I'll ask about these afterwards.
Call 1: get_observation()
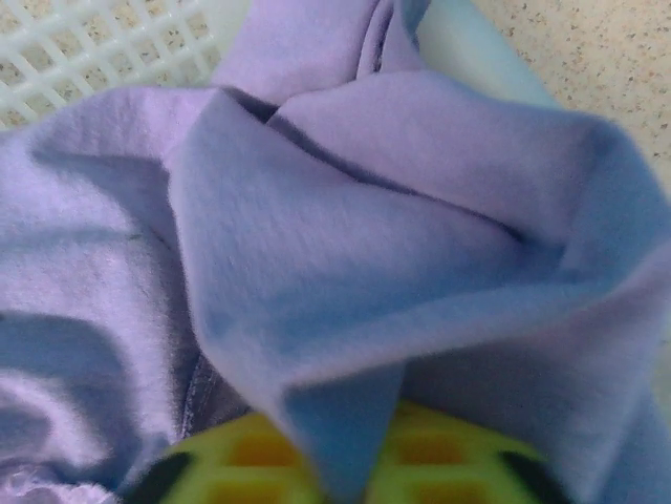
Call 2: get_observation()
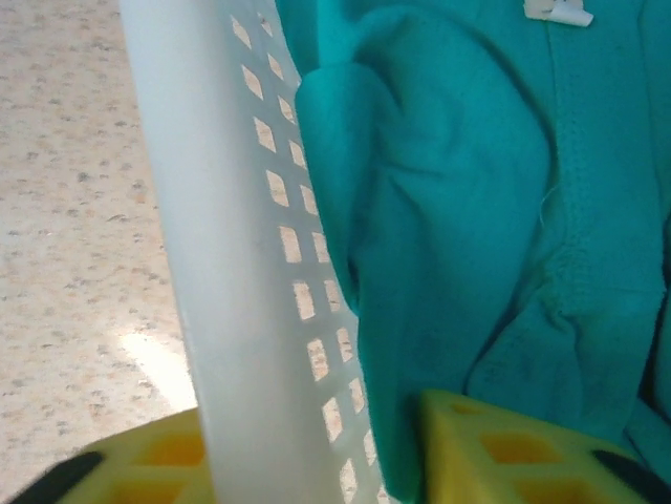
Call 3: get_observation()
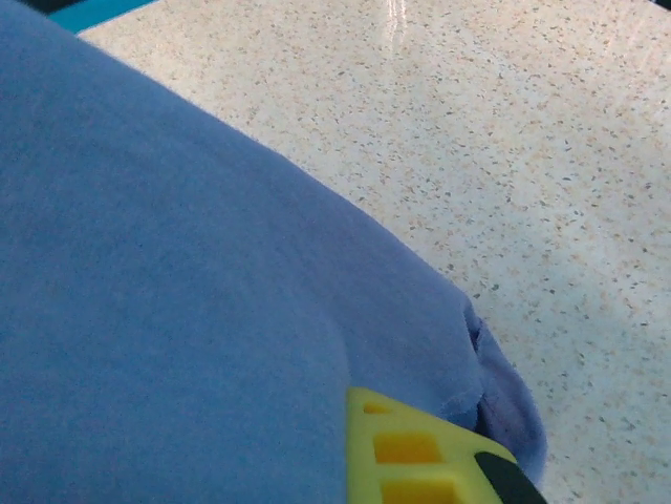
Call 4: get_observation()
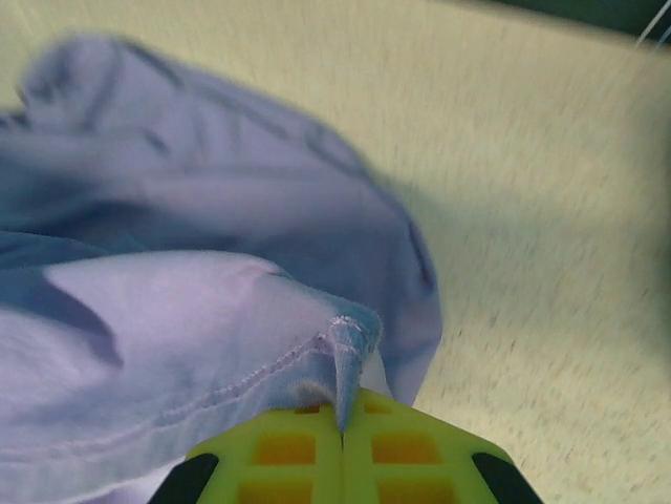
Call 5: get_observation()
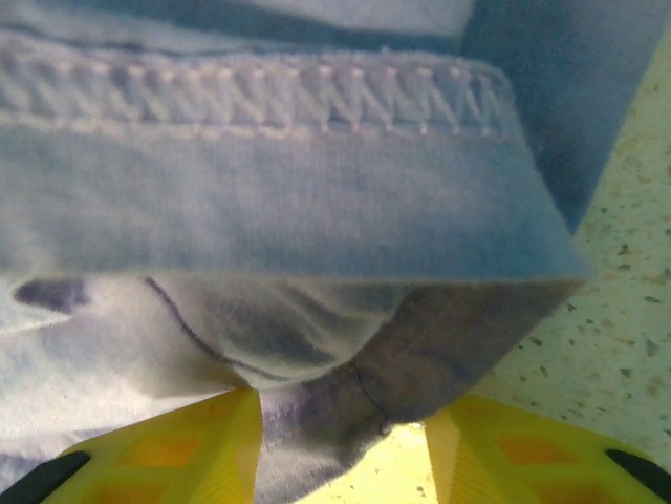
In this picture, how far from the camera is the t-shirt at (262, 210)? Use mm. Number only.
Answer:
73
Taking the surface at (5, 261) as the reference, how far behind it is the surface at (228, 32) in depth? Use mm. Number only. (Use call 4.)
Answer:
145
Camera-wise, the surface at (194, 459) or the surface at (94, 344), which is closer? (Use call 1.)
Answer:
surface at (194, 459)
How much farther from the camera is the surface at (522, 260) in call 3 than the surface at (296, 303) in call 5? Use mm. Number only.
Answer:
147
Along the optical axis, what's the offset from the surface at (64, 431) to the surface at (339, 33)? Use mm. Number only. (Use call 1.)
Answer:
24
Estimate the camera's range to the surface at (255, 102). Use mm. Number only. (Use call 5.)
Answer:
75
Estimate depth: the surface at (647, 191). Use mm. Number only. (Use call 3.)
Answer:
245
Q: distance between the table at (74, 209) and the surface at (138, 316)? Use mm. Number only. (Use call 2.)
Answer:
56
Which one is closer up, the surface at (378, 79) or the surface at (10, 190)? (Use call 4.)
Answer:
surface at (10, 190)
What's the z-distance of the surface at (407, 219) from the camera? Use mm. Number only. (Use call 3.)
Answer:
255
